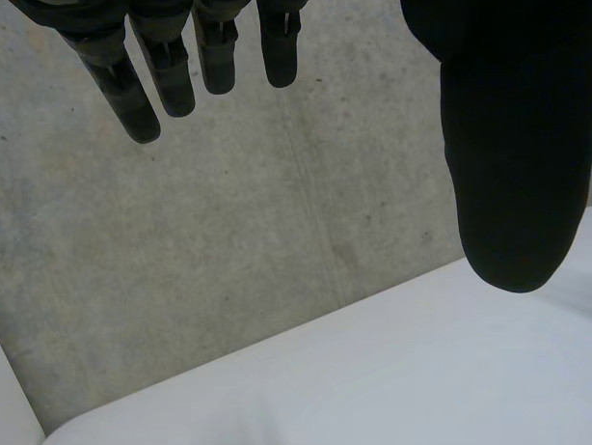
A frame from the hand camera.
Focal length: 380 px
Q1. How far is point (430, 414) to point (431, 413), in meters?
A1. 0.002 m.

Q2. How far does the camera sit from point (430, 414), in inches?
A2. 16.1 in.

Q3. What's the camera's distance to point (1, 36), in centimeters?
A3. 56.3 cm.

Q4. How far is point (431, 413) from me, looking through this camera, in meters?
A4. 0.410 m.

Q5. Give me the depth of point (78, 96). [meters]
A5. 0.596 m.

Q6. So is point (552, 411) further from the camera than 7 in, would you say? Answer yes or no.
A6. Yes.

